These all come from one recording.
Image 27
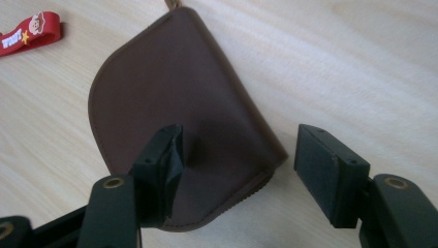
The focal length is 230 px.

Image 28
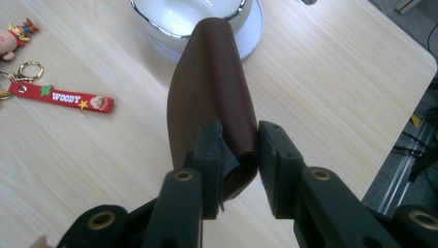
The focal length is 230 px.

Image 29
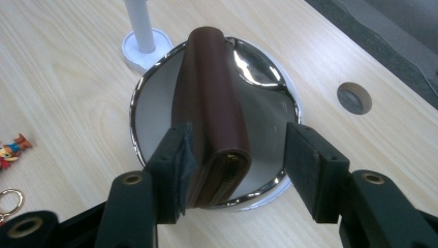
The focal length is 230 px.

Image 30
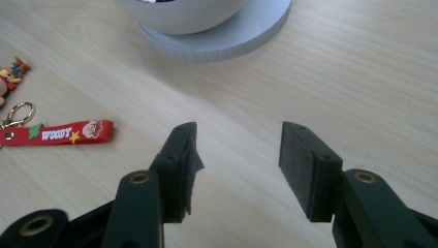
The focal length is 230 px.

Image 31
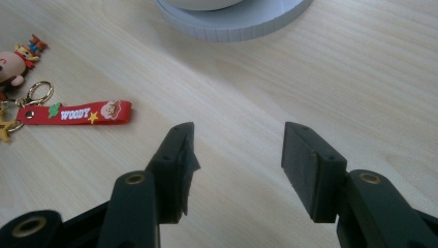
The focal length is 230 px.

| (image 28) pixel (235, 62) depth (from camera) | 11.5 cm |
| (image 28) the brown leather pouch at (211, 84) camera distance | 10.5 cm |
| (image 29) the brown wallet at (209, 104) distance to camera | 9.9 cm |
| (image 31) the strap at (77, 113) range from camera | 18.6 cm |
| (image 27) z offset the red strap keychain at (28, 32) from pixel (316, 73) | 4.7 cm |
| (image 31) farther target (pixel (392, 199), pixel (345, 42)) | pixel (345, 42) |
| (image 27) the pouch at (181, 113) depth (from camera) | 12.3 cm |
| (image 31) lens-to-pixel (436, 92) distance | 16.0 cm |
